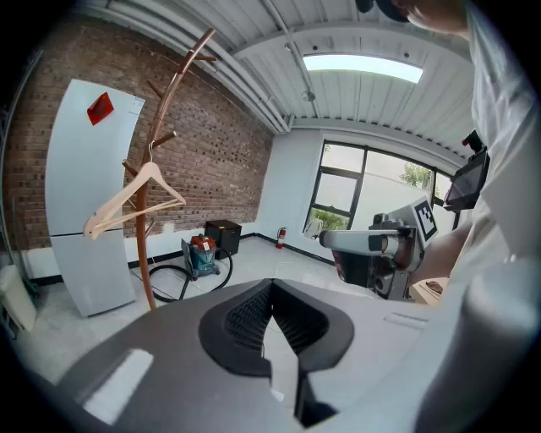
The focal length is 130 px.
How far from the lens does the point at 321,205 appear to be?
105.40 inches

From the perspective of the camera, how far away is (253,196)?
109.22 inches

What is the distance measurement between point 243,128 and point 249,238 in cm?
223.2

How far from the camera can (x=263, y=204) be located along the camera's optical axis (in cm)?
305.0

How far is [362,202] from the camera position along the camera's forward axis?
7.464 ft

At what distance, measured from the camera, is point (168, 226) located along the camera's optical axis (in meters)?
1.344

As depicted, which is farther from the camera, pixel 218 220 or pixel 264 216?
pixel 264 216

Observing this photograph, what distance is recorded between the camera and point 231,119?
1653 millimetres

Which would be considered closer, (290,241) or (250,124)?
(250,124)

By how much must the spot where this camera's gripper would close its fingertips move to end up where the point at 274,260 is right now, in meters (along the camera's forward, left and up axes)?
(1.999, -0.067, -0.711)

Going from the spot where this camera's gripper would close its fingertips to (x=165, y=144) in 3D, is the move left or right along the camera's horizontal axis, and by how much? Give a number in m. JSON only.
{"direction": "left", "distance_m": 1.133}

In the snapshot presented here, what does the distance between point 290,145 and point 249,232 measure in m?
2.218

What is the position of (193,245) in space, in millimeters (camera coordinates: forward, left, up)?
(1208, 806, -310)

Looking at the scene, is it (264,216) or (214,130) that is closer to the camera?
(214,130)

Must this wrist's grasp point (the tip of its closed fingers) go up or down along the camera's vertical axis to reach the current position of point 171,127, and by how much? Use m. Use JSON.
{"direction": "up", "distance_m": 1.025}

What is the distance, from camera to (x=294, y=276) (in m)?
1.756

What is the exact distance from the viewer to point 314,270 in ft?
6.740

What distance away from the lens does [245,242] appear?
8.565ft

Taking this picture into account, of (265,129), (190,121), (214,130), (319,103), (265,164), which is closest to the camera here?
(190,121)

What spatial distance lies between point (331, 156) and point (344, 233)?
3001 millimetres

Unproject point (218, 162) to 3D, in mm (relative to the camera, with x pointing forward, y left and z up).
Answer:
(1751, 767, 799)

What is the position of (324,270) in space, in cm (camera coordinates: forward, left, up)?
(209.8, -97.7, -97.4)

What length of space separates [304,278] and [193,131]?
2.496 meters

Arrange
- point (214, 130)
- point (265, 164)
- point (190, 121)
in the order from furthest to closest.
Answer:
point (265, 164) → point (214, 130) → point (190, 121)

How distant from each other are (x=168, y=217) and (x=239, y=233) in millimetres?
1040

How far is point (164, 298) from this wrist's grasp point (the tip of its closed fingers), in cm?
136.0

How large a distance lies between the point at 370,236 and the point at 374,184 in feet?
9.540
